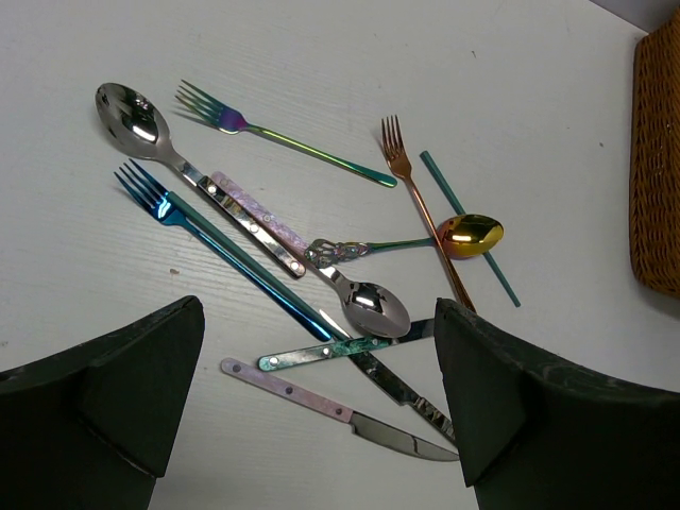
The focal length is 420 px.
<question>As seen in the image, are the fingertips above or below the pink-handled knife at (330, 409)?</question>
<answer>Above</answer>
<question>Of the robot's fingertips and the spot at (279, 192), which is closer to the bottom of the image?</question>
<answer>The robot's fingertips</answer>
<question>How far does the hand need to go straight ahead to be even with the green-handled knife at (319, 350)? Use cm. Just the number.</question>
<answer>8</answer>
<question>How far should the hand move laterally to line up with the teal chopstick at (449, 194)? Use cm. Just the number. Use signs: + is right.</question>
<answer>12</answer>
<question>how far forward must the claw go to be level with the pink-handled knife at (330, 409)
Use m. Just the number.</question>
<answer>0.04</answer>
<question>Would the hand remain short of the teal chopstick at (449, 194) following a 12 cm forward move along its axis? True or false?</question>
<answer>True</answer>
